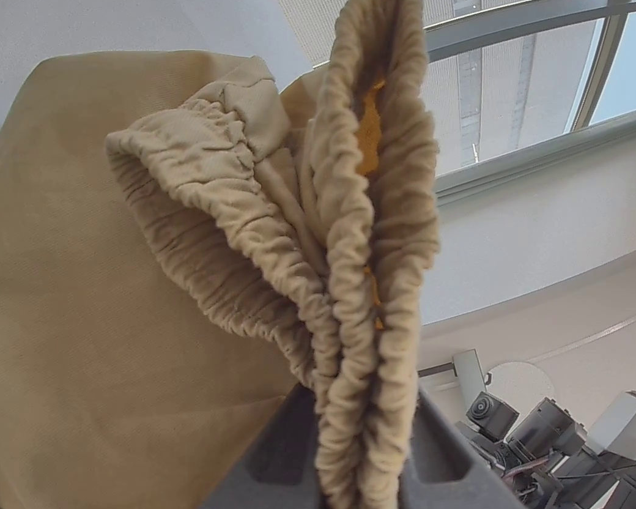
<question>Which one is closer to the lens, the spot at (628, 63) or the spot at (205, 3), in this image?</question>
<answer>the spot at (205, 3)</answer>
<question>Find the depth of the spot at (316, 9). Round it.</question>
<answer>99 centimetres</answer>
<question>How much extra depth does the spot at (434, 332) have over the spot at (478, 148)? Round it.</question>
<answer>51 centimetres</answer>
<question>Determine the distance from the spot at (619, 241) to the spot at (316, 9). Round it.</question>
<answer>218 centimetres</answer>
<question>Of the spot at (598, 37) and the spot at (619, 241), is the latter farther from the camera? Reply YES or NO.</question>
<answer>YES</answer>
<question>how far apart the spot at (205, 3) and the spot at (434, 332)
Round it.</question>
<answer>232 centimetres</answer>
